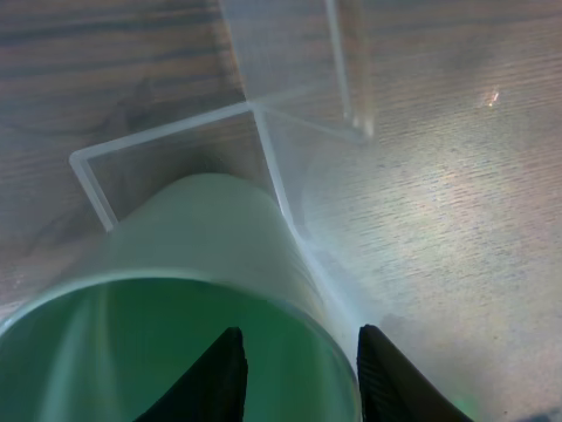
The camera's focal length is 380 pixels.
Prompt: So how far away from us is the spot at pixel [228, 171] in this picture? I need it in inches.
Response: 6.4 inches

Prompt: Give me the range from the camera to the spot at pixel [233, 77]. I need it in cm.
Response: 14.7 centimeters

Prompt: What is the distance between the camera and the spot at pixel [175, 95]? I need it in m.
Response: 0.146 meters

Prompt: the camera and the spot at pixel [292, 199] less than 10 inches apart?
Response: yes

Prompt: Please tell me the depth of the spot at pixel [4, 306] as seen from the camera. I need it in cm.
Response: 16.7 centimeters

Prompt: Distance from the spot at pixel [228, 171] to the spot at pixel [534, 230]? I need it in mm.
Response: 180 millimeters

